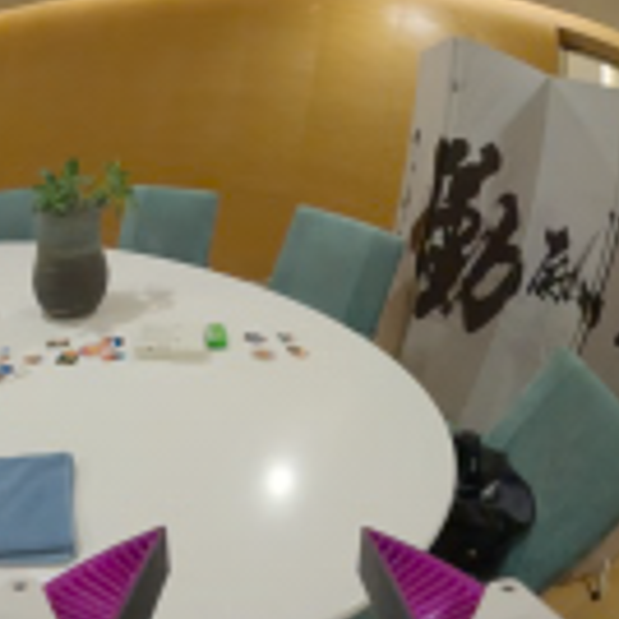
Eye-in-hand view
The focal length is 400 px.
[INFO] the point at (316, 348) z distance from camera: 97 cm
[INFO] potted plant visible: yes
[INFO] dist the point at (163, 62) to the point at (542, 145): 268 cm
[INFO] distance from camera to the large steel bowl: not in the image
